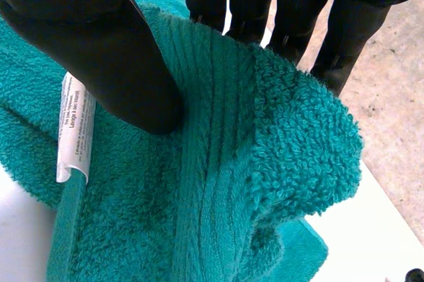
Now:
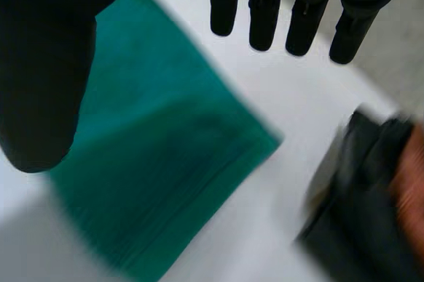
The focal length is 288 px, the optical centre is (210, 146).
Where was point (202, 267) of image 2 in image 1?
out of view
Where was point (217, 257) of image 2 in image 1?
out of view
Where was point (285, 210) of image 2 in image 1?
out of view
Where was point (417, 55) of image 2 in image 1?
out of view
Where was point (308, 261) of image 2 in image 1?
out of view
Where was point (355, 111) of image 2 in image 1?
[415, 270]
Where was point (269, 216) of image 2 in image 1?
out of view
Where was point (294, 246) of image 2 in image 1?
out of view
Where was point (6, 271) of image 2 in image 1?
out of view
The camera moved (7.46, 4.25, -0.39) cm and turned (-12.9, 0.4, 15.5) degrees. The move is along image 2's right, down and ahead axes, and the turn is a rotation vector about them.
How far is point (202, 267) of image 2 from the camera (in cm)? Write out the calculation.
In image 1: out of view, so can't triangulate
Depth by eye: about 18.7 cm
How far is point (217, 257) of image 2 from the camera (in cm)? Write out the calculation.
In image 1: out of view, so can't triangulate
Depth by eye: about 19.6 cm
